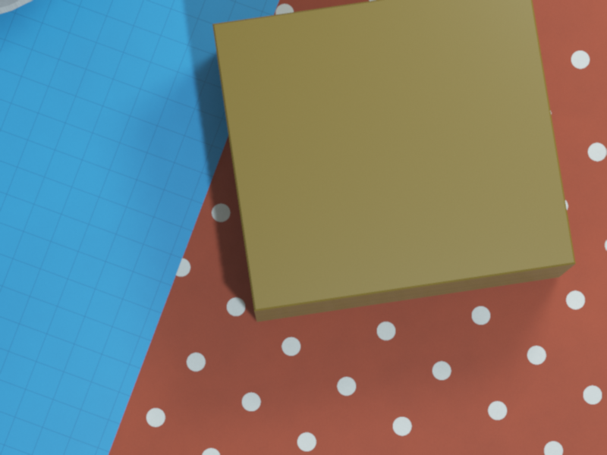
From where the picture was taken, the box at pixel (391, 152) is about 105cm away.
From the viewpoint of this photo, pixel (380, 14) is 105cm away.
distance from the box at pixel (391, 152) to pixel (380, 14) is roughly 7cm
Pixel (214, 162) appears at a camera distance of 111cm.
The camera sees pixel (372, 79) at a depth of 105cm.
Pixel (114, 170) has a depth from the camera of 111cm.
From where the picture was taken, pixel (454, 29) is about 105cm away.
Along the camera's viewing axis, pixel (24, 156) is 111cm out.
